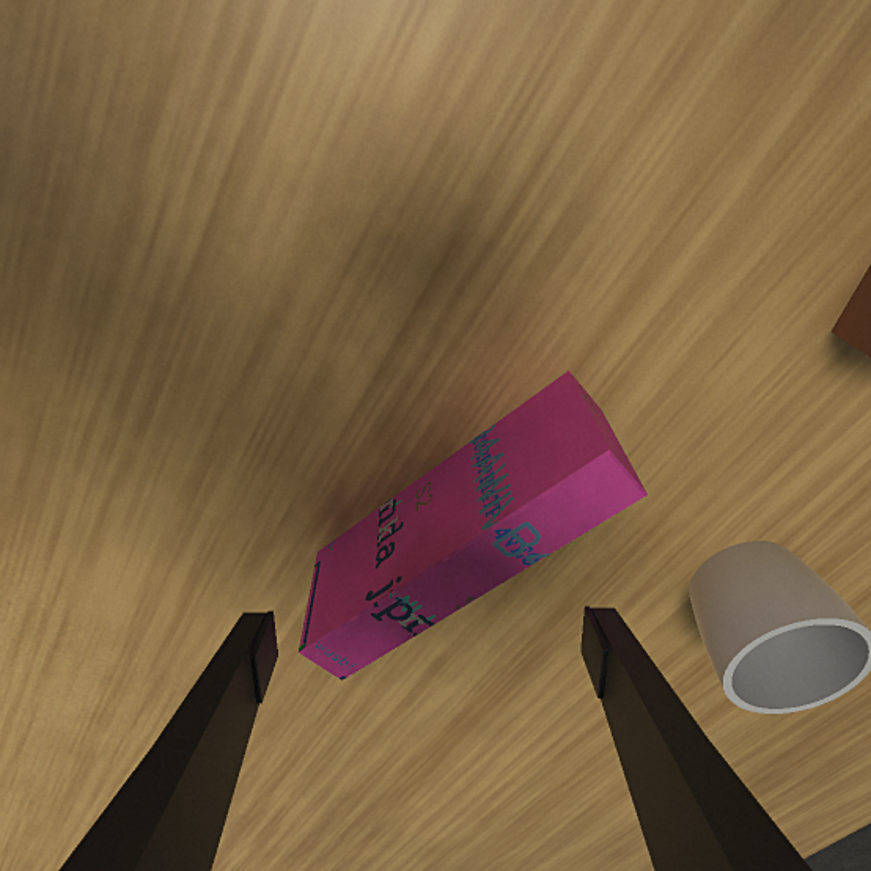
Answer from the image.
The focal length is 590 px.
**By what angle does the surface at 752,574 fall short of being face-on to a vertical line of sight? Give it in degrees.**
83°

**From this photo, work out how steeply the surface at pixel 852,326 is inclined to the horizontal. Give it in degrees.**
90°

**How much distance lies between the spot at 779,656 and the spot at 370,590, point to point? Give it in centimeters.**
17 centimetres

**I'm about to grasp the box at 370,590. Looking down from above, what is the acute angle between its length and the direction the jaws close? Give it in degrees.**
41°

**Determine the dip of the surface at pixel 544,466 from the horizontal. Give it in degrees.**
90°

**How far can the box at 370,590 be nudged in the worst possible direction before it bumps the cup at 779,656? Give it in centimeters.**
8 centimetres

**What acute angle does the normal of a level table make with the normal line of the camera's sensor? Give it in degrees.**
33°

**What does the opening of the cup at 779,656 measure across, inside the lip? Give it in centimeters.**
5 centimetres

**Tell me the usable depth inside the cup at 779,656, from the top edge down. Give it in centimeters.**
4 centimetres

